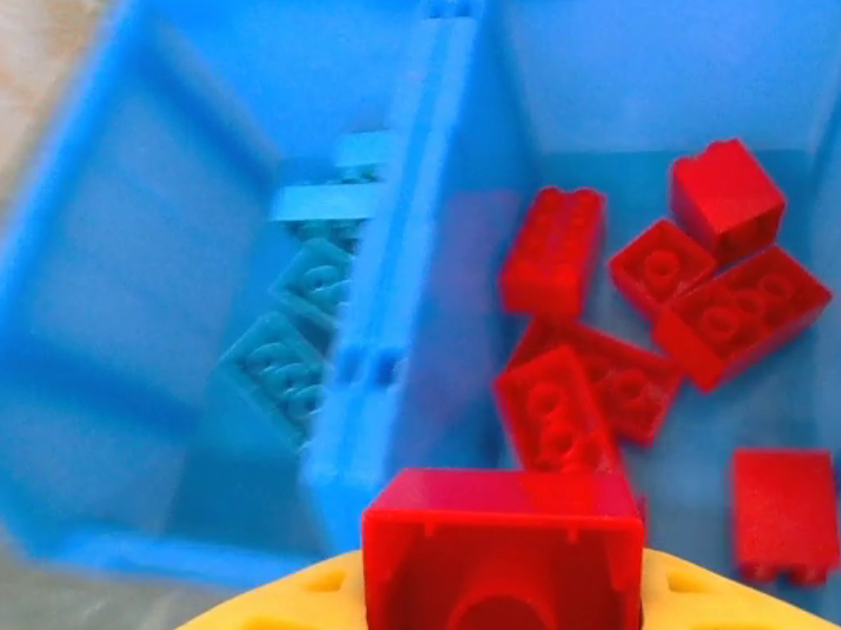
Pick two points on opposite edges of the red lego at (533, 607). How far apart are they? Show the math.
Physical size: about 3.0 cm
Endpoints: (367, 607), (639, 607)
Size in the image = 639 - 367 = 272 px
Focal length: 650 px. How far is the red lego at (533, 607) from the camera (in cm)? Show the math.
Distance = focal length * physical size / size in the image = 650 * 3.0 / 272 = 7.2 cm
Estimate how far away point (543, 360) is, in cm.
23.9
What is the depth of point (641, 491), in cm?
25.6
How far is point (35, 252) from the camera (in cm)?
23.1
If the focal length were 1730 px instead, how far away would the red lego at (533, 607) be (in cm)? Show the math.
Distance = focal length * physical size / size in the image = 1730 * 3.0 / 272 = 19.1 cm
